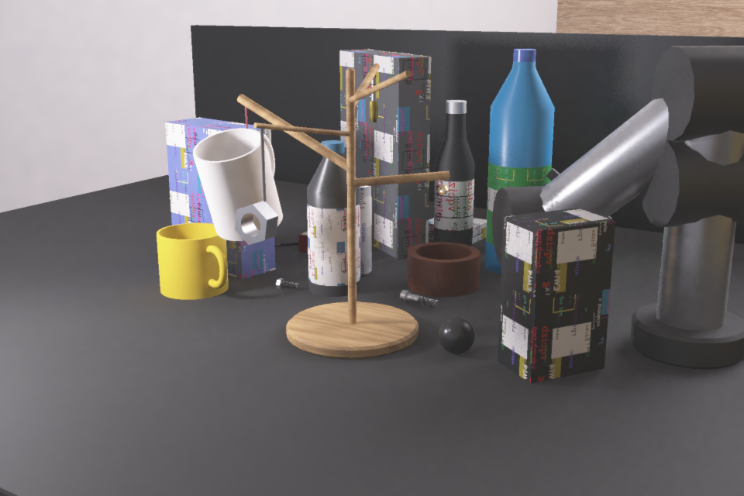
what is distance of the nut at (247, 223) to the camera 3.0 ft.
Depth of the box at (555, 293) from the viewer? 2.9 ft.
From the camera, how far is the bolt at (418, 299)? 3.7 ft.
